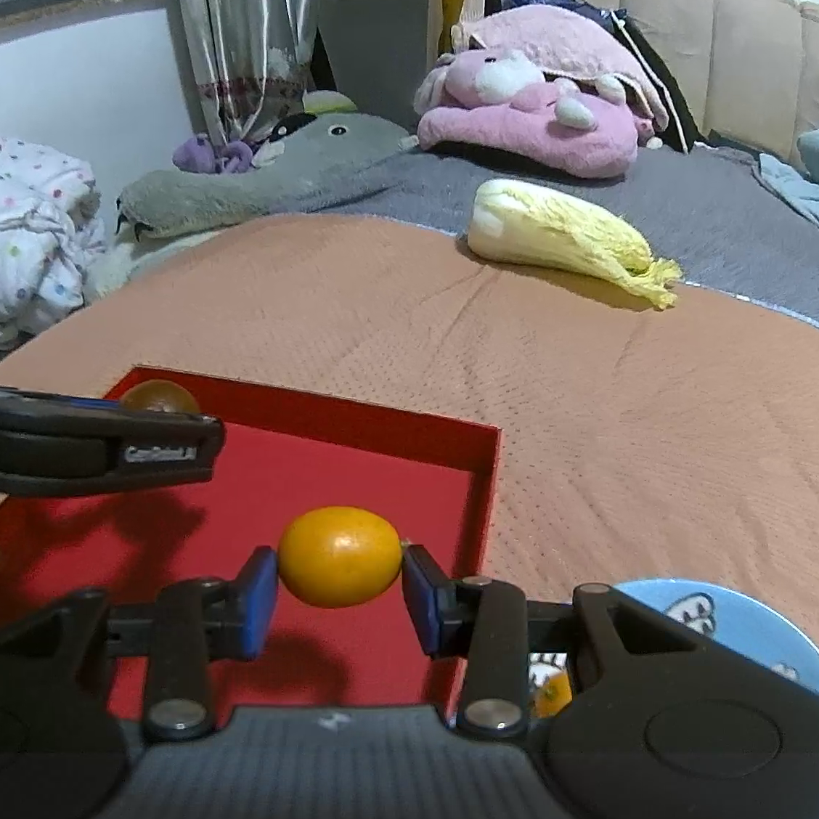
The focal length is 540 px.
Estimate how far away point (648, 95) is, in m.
0.872
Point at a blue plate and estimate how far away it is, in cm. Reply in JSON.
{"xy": [737, 621], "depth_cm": 19.0}
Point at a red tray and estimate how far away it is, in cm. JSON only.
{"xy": [293, 454], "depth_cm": 31.8}
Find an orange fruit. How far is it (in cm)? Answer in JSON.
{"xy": [337, 555], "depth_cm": 13.1}
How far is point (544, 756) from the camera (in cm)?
4.8
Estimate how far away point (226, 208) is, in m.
0.937
